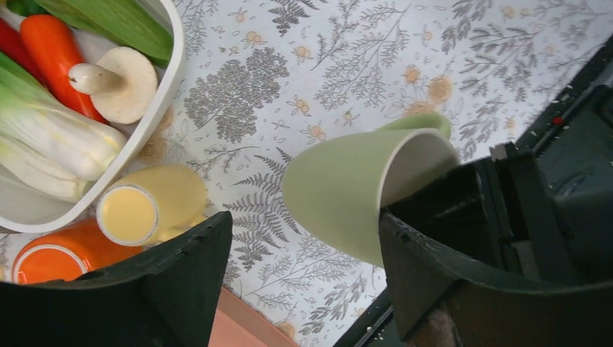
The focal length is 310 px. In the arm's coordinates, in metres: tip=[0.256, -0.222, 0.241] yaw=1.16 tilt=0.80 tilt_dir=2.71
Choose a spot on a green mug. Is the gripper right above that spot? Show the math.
Green mug: pixel (363, 170)
Where the gripper would land: (302, 200)
Gap right in the picture ≈ 0.030 m
Gap up in the picture ≈ 0.022 m
Picture right, in the arm's axes = (cos(yaw), sin(yaw)) = (cos(1.16), sin(1.16)) = (0.399, 0.917)
Picture up, in the arm's axes = (-sin(yaw), cos(yaw)) = (-0.917, 0.399)
Move = gap right × picture right + gap up × picture up = 0.030 × (0.399, 0.917) + 0.022 × (-0.917, 0.399) = (-0.008, 0.036) m
Goal = tip + move = (0.256, -0.222) + (-0.008, 0.036) = (0.248, -0.186) m
Distance to move = √((-0.008)² + 0.036²) = 0.037 m
Lined up (within 0.02 m)? 0.037 ≥ 0.02, so no
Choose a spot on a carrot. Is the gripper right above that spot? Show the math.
Carrot: pixel (48, 37)
Where the gripper would land: (302, 200)
Gap right in the picture ≈ -0.260 m
Gap up in the picture ≈ 0.146 m
Picture right, in the arm's axes = (cos(yaw), sin(yaw)) = (cos(1.16), sin(1.16)) = (0.399, 0.917)
Picture up, in the arm's axes = (-sin(yaw), cos(yaw)) = (-0.917, 0.399)
Move = gap right × picture right + gap up × picture up = -0.260 × (0.399, 0.917) + 0.146 × (-0.917, 0.399) = (-0.238, -0.180) m
Goal = tip + move = (0.256, -0.222) + (-0.238, -0.180) = (0.018, -0.402) m
Distance to move = √((-0.238)² + (-0.180)²) = 0.298 m
Lined up (within 0.02 m)? 0.298 ≥ 0.02, so no
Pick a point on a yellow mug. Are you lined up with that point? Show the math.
Yellow mug: pixel (152, 205)
Where the gripper would land: (302, 200)
Gap right in the picture ≈ -0.131 m
Gap up in the picture ≈ -0.017 m
Picture right, in the arm's axes = (cos(yaw), sin(yaw)) = (cos(1.16), sin(1.16)) = (0.399, 0.917)
Picture up, in the arm's axes = (-sin(yaw), cos(yaw)) = (-0.917, 0.399)
Move = gap right × picture right + gap up × picture up = -0.131 × (0.399, 0.917) + (-0.017) × (-0.917, 0.399) = (-0.037, -0.127) m
Goal = tip + move = (0.256, -0.222) + (-0.037, -0.127) = (0.219, -0.349) m
Distance to move = √((-0.037)² + (-0.127)²) = 0.132 m
Lined up (within 0.02 m)? 0.132 ≥ 0.02, so no
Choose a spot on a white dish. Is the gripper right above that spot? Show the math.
White dish: pixel (32, 213)
Where the gripper would land: (302, 200)
Gap right in the picture ≈ -0.266 m
Gap up in the picture ≈ -0.032 m
Picture right, in the arm's axes = (cos(yaw), sin(yaw)) = (cos(1.16), sin(1.16)) = (0.399, 0.917)
Picture up, in the arm's axes = (-sin(yaw), cos(yaw)) = (-0.917, 0.399)
Move = gap right × picture right + gap up × picture up = -0.266 × (0.399, 0.917) + (-0.032) × (-0.917, 0.399) = (-0.077, -0.257) m
Goal = tip + move = (0.256, -0.222) + (-0.077, -0.257) = (0.179, -0.479) m
Distance to move = √((-0.077)² + (-0.257)²) = 0.268 m
Lined up (within 0.02 m)? 0.268 ≥ 0.02, so no
